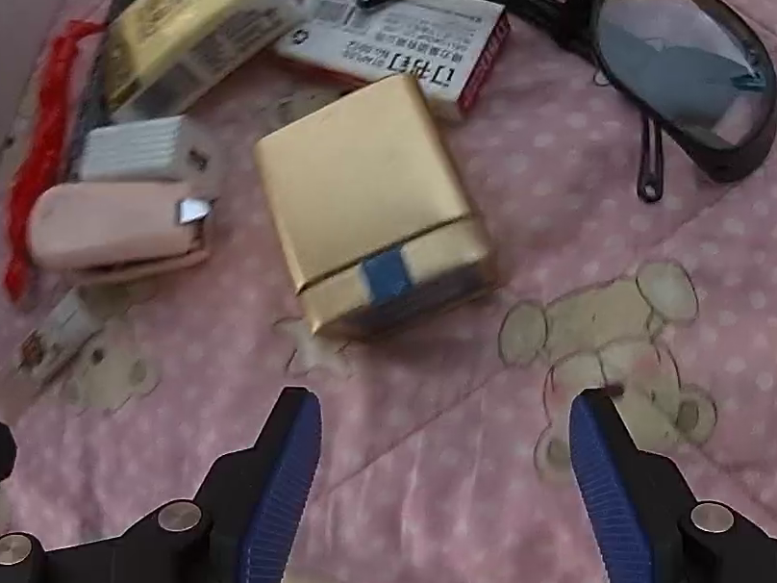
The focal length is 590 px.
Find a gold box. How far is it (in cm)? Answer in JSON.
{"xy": [380, 233], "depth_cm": 13.2}
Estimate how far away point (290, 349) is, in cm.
17.6
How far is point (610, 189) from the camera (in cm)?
16.8
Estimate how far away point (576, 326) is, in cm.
16.1
